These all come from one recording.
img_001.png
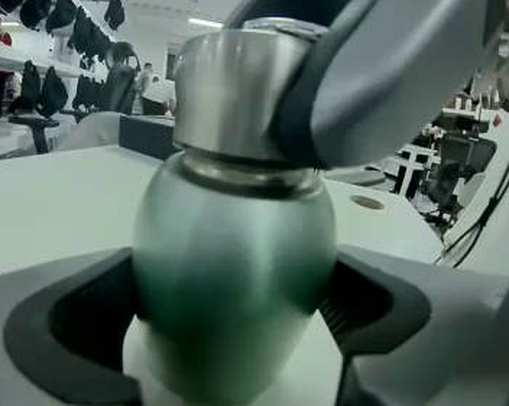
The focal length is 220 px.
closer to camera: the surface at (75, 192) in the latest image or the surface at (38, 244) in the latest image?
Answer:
The surface at (38, 244) in the latest image.
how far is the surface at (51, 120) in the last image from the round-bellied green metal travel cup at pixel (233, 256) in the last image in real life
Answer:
110 centimeters.
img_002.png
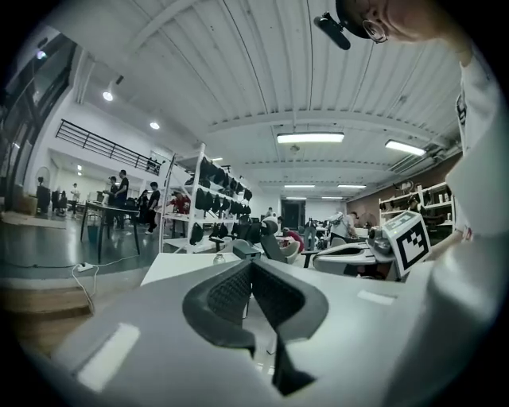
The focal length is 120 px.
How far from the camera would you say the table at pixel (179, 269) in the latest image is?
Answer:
60 centimeters.
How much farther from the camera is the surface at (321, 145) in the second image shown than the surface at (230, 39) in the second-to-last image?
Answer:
256 centimeters.
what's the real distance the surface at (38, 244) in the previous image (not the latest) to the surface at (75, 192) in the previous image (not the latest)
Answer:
10 centimeters.
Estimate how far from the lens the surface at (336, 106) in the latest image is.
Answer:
145 centimeters.
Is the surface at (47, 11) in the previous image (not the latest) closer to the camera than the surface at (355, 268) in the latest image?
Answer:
No.
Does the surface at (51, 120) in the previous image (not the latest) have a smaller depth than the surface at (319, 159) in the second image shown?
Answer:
Yes.
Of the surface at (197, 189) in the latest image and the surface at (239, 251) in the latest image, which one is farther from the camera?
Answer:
The surface at (197, 189) in the latest image.
